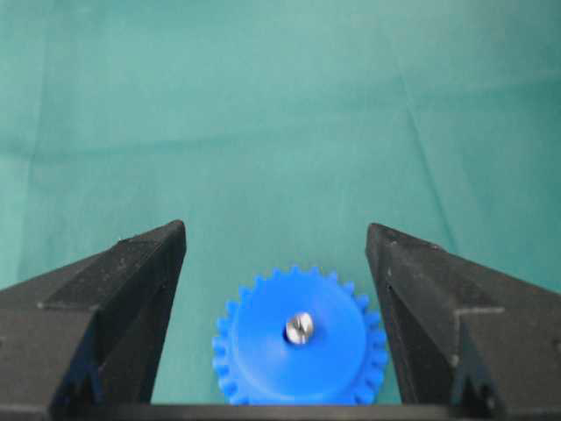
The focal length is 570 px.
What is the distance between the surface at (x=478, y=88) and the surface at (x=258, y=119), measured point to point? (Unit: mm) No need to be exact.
144 mm
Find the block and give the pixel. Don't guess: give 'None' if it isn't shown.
None
